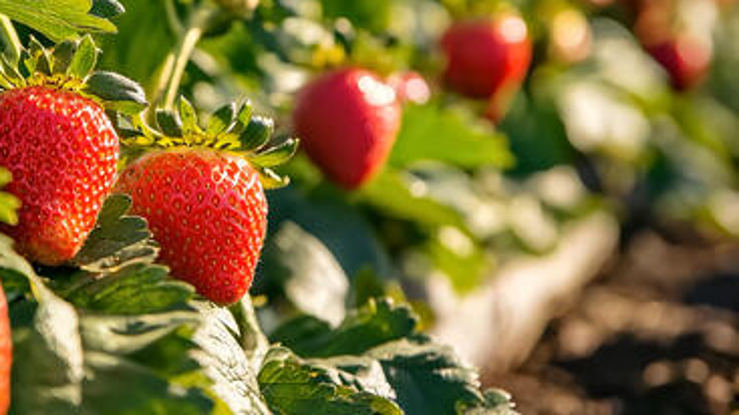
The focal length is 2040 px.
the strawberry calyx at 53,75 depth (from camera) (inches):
17
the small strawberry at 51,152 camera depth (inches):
16
